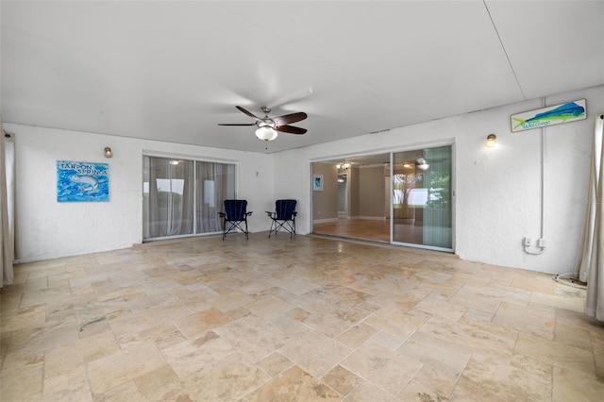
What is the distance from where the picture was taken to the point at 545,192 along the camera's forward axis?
3391 mm

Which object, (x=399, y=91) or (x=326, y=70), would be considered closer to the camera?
(x=326, y=70)

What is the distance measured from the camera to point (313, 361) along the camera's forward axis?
1.64m

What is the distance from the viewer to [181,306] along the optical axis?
8.18 ft

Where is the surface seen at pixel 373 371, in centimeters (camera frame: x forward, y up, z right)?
(156, -105, 44)

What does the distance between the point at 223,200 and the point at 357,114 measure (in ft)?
14.3

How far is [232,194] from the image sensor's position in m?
7.11

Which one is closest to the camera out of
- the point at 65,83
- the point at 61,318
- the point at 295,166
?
the point at 61,318

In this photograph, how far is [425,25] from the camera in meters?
1.93

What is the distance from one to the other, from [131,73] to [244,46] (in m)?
1.35

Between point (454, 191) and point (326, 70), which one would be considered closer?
point (326, 70)

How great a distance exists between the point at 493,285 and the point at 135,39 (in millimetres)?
4413

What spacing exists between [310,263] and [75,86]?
12.3ft

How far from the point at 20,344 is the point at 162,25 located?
2.60 metres

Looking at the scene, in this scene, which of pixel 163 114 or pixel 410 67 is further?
pixel 163 114

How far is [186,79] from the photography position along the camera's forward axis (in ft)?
9.12

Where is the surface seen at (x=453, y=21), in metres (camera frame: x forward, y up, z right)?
(1.90, 1.35, 1.14)

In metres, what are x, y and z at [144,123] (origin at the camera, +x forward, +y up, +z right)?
(4.35, 1.34, -2.71)

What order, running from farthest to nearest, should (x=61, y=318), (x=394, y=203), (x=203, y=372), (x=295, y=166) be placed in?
(x=295, y=166)
(x=394, y=203)
(x=61, y=318)
(x=203, y=372)

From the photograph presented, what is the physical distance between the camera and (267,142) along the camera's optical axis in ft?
20.1

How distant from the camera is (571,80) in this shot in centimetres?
288

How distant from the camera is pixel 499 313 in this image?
2.30 metres

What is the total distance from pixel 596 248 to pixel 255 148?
621 centimetres
